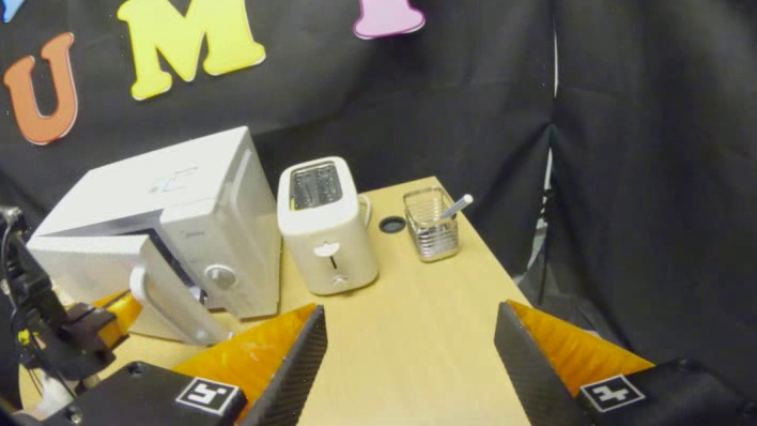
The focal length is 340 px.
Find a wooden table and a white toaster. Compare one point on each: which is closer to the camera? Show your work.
Wooden table: at (404, 383), depth ≈ 37.1 cm
White toaster: at (325, 225), depth ≈ 47.1 cm
Comparison: 37.1 < 47.1
Closer to the camera: wooden table
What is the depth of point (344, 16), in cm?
69.9
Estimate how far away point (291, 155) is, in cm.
82.3
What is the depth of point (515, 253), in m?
1.25
